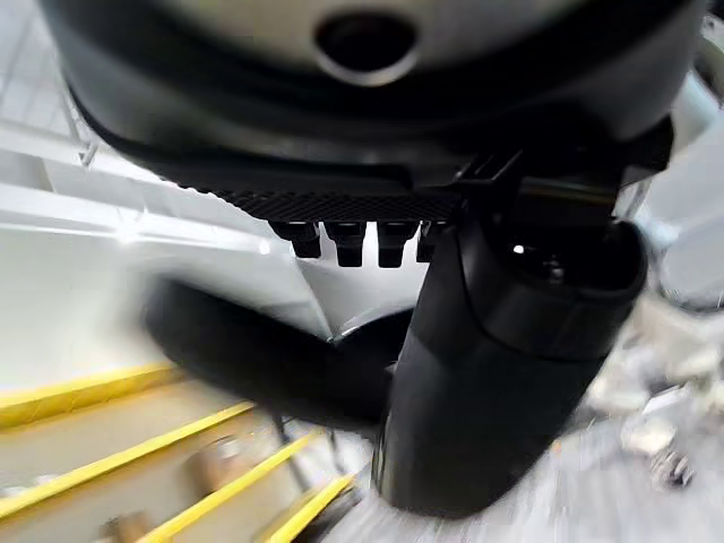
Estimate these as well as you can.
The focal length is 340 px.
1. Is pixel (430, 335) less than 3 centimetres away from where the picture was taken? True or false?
false
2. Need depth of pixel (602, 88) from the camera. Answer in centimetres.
Maybe 4.7 centimetres.
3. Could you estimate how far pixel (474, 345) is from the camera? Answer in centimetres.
It's about 6.5 centimetres away.
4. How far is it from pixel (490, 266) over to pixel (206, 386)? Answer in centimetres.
I'd say 11.9 centimetres.
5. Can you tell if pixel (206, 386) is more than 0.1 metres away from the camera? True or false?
true
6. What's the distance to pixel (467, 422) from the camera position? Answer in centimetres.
Pixel (467, 422) sits about 7.5 centimetres away.
